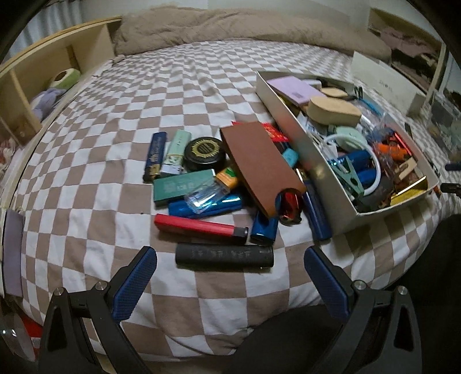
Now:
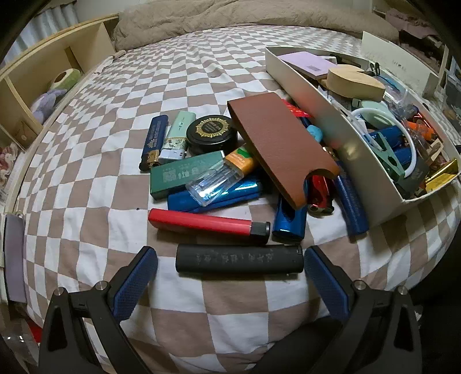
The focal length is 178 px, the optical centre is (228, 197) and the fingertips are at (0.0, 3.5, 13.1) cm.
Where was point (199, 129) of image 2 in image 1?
[194, 149]
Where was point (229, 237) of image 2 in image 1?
[217, 238]
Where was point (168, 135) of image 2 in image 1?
[168, 152]
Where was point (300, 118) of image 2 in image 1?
[279, 144]
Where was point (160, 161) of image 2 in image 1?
[162, 174]
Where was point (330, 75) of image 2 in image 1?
[310, 103]
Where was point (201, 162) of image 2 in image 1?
[196, 178]
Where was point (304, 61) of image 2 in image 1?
[290, 86]
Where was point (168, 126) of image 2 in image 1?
[168, 142]
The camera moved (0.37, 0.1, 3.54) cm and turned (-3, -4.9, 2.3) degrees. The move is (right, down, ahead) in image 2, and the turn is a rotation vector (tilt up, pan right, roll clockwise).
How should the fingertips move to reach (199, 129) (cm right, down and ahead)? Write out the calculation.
In image 1: (194, 149)
Lens distortion: too large to triangulate
Depth ≈ 15.5 cm
Right of the camera ≈ -2.7 cm
Down from the camera ≈ -6.3 cm
From the fingertips = (right, down, depth) - fingertips = (-2.7, -6.3, 15.5) - (0.0, 3.5, 13.1) = (-2.7, -9.8, 2.4) cm
Is that point where the fingertips would close? no
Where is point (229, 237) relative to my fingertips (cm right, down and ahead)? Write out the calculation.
In image 1: (217, 238)
Lens distortion: small
With the camera's turn undone = (217, 238) rotated by (3, 4.9, -2.3) degrees = (234, 228)
Shift in y = 228 - 237 = -9 px, too small to triangulate
Depth ≈ 10.6 cm
Right of the camera = (x - centre x) × depth / focal length = (229 - 228) × 10.6 / 178 = 0.1 cm
Down from the camera = (y - centre y) × depth / focal length = (237 - 197) × 10.6 / 178 = 2.4 cm
From the fingertips = (right, down, depth) - fingertips = (0.1, 2.4, 10.6) - (0.0, 3.5, 13.1) = (0.1, -1.1, -2.5) cm
Is that point where the fingertips would close? maybe
